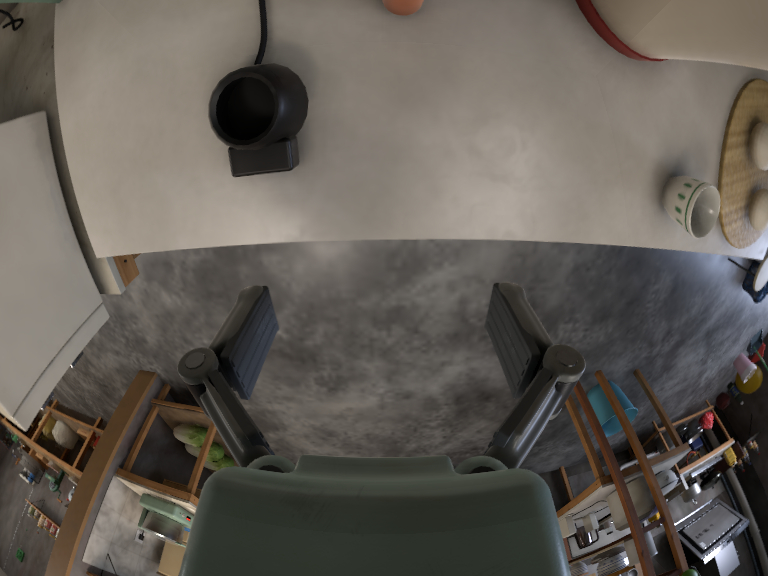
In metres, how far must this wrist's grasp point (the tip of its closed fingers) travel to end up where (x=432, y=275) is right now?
1.16

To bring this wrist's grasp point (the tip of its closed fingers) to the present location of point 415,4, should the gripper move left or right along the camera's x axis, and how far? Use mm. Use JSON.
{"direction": "right", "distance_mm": 25}

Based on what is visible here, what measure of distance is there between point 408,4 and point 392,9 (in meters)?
0.03

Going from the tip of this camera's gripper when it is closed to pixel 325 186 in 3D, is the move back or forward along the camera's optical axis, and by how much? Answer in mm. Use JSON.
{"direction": "forward", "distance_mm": 145}

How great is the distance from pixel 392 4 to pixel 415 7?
0.02m

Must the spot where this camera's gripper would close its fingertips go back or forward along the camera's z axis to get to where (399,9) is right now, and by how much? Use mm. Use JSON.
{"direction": "forward", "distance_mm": 40}

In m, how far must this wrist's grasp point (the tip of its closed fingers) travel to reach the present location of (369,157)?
0.18

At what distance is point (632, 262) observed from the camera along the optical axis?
1.22 metres

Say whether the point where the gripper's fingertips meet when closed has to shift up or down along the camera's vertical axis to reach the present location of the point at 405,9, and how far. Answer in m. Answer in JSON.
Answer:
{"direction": "up", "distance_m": 0.224}

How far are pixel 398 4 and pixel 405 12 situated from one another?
2.2 centimetres

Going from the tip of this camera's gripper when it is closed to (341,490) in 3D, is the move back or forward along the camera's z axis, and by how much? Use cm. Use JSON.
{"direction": "back", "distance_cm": 8.9}

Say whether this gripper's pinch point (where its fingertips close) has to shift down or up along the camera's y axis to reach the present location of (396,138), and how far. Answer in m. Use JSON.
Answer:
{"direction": "up", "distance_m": 0.140}

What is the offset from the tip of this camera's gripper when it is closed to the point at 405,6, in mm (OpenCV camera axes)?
(18, -219, 32)

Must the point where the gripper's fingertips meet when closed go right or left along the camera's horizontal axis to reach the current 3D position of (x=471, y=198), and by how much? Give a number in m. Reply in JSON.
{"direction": "right", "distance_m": 0.086}

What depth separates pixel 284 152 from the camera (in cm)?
23.6

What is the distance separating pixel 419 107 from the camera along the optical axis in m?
0.24

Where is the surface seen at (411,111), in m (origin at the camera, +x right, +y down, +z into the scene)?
(0.024, -0.153, 0.242)

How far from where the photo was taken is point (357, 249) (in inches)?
47.60

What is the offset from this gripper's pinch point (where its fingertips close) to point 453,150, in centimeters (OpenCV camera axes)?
(6.5, -13.3, 12.5)

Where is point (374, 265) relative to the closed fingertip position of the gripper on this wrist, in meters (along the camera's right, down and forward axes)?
(-0.036, -0.098, 1.112)
